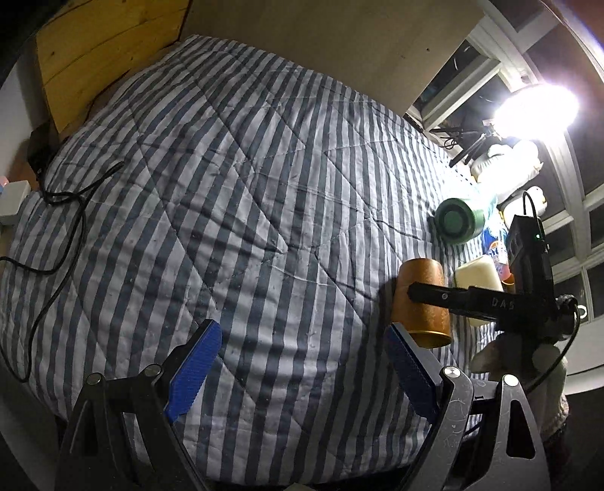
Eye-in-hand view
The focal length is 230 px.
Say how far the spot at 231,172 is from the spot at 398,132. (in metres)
approx 0.38 metres
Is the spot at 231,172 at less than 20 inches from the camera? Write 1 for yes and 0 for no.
1
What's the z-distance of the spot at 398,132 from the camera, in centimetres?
About 41 centimetres.
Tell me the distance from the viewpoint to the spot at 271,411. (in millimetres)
Looks like 158 millimetres.
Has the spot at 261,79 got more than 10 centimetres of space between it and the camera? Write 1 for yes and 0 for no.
1
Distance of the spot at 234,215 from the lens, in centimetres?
20 centimetres, roughly.
